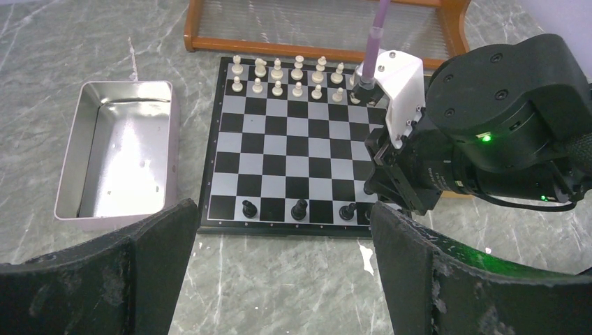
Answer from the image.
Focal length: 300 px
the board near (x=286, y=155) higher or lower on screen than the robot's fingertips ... Higher.
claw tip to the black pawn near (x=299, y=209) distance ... 22.7 cm.
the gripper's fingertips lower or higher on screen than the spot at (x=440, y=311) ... Higher.
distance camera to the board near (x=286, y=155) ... 42.2 cm.
